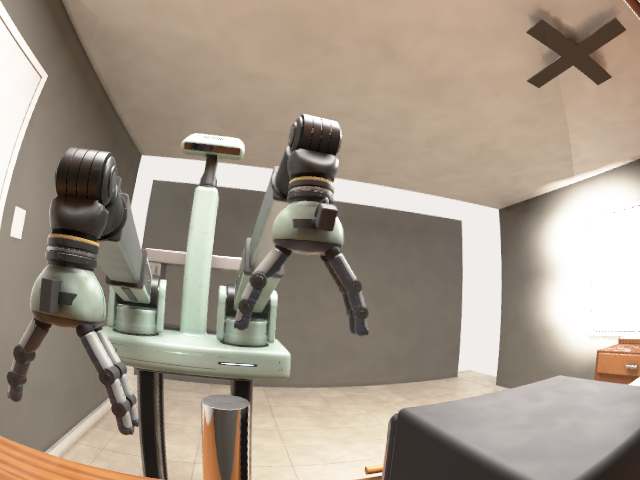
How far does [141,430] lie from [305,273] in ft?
11.353

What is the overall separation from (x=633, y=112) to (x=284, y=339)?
4448mm

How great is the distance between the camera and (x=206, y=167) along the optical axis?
41.51 inches

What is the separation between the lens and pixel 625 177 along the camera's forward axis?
7.268 feet

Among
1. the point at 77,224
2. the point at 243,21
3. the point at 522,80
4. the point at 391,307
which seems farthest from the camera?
the point at 391,307

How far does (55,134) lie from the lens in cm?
136.7

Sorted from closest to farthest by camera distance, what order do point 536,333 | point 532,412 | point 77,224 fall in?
point 532,412, point 77,224, point 536,333

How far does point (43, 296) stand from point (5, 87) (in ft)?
4.505

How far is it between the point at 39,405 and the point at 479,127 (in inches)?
139.58

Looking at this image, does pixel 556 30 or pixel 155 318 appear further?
pixel 556 30

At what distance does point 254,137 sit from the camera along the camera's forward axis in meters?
2.702

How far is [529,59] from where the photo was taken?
139.3 centimetres

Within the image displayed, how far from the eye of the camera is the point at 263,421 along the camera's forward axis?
9.001 feet

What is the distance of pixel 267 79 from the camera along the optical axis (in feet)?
6.217

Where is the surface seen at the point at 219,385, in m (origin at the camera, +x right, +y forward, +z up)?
(-1.288, 3.778, -1.864)

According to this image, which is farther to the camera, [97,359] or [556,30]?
[556,30]

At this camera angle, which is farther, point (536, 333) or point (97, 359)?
point (536, 333)

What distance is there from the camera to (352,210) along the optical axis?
467.8 centimetres

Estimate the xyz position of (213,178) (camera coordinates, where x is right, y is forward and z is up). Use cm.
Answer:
(-36.1, 105.8, 20.9)

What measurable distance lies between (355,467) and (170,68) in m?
2.965

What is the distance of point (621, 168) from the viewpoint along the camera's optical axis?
2259 millimetres

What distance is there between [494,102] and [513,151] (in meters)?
0.837

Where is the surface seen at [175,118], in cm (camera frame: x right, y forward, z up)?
(-117.3, 235.6, 98.6)
